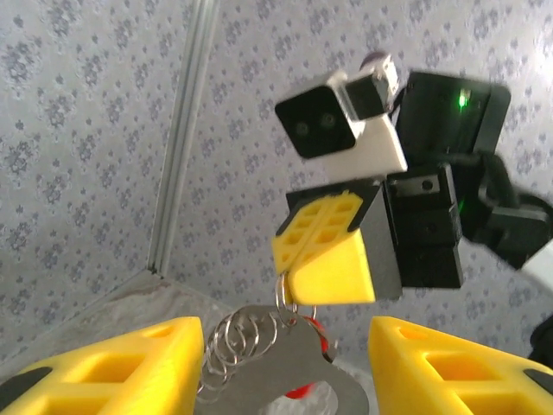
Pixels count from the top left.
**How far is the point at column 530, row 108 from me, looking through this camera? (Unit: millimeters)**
602 millimeters

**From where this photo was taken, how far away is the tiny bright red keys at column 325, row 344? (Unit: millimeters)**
134 millimeters

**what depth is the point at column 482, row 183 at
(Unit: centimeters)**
25.1 centimeters

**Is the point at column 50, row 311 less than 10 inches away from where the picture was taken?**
nope

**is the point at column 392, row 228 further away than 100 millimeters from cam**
yep

